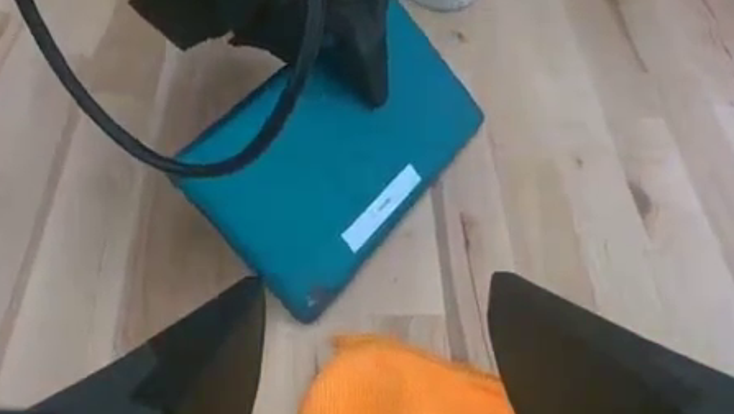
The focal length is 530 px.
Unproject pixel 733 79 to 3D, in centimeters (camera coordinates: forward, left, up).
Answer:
(42.6, -27.8, 9.7)

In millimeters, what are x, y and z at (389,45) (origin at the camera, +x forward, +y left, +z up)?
(311, -13, 94)

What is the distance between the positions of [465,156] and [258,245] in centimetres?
15.6

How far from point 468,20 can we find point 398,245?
213mm

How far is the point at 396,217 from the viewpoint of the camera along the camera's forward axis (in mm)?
301

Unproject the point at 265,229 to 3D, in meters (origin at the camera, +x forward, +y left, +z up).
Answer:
(0.265, 0.051, -0.011)

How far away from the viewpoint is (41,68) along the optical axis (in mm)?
345

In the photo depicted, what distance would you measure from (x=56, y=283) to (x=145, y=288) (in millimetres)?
47

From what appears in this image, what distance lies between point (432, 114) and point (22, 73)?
27.3 cm

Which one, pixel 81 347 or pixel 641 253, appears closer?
pixel 81 347

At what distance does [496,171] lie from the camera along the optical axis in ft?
1.144

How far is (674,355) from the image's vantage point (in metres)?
0.074

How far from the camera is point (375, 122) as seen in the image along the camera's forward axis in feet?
0.990

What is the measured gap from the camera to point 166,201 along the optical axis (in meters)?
0.305

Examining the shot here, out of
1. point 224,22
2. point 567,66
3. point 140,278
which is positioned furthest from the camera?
point 567,66

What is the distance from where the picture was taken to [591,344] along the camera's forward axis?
0.076m

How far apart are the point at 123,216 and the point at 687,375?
0.954ft

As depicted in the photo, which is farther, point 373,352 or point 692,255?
point 692,255

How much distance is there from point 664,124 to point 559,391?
367 millimetres

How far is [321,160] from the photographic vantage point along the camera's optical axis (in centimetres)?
28.4

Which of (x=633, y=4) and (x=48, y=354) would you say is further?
(x=633, y=4)

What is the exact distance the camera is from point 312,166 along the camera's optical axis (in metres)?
0.282

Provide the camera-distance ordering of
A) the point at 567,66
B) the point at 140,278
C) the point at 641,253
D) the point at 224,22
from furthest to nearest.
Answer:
the point at 567,66 → the point at 641,253 → the point at 140,278 → the point at 224,22
